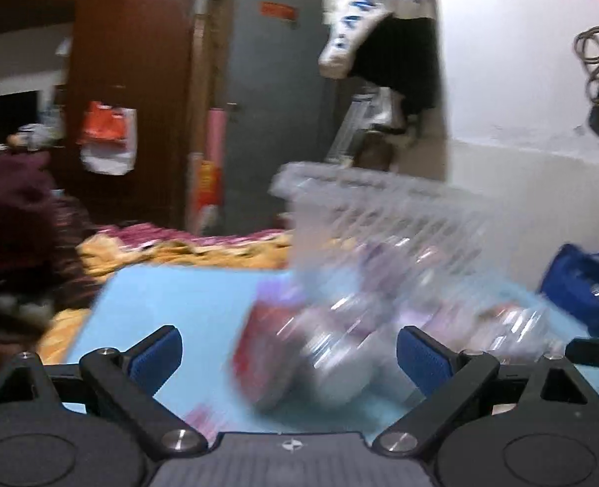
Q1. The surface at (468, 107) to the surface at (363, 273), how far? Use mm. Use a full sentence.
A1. Taking depth into account, the surface at (468, 107) and the surface at (363, 273) are 1107 millimeters apart.

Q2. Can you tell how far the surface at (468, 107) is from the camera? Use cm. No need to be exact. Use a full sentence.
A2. The estimated depth of the surface at (468, 107) from the camera is 117 centimeters.

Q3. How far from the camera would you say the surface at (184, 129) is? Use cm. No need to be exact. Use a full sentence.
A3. The estimated depth of the surface at (184, 129) from the camera is 239 centimeters.

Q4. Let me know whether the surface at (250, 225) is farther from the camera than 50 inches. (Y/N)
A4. Y

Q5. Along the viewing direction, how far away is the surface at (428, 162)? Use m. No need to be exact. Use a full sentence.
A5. The z-distance from the camera to the surface at (428, 162) is 1.43 meters.

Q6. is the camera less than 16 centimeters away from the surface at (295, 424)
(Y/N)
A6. N

